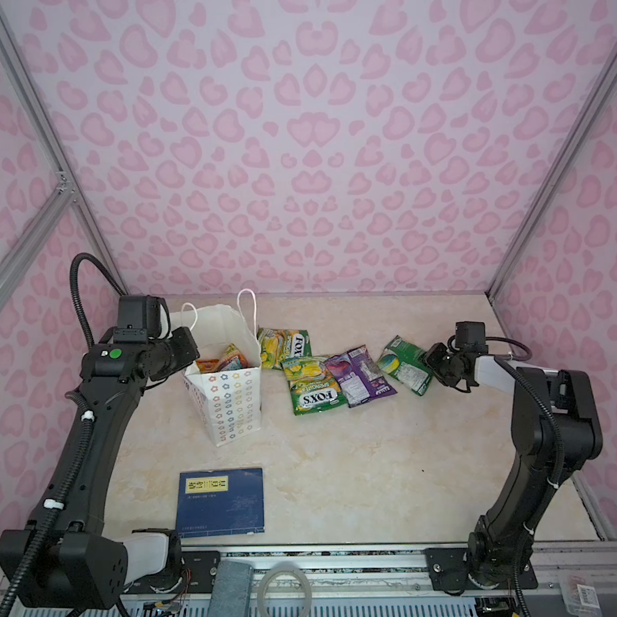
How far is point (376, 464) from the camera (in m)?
0.889
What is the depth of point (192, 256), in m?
1.143
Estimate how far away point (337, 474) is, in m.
0.874
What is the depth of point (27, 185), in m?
0.822
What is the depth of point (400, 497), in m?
0.846
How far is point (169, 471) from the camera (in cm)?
87.8
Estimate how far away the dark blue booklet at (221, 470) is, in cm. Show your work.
Edge pixels: (180, 471), (262, 468)
Actual size ~ 18.3 cm
Size in pixels = sqrt((262 - 180)**2 + (471 - 468)**2) = 82 px
Focal length ~ 380 px
Depth = focal length * actual size / size in pixels = 380 * 18.3 / 82 = 84.8 cm
